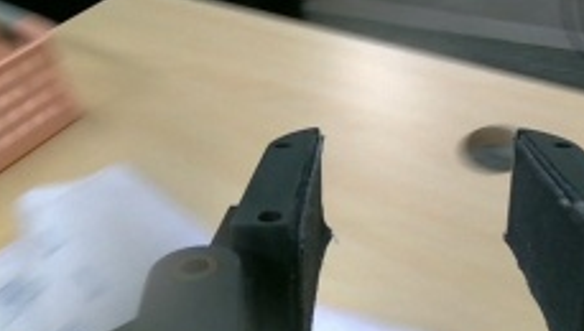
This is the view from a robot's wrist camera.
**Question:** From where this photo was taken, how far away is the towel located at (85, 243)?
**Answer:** Roughly 16.1 inches from the viewpoint.

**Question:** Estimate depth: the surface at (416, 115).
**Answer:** That's 16.6 inches.

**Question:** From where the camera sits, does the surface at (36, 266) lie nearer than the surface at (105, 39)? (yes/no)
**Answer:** Yes.

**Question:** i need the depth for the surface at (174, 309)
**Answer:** Roughly 2.5 inches from the viewpoint.

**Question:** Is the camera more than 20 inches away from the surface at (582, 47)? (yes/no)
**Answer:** Yes.

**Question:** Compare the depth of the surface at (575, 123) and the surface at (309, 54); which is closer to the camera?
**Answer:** The surface at (575, 123) is closest.

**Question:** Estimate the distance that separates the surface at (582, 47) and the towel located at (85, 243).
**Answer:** 55.9 inches or so.

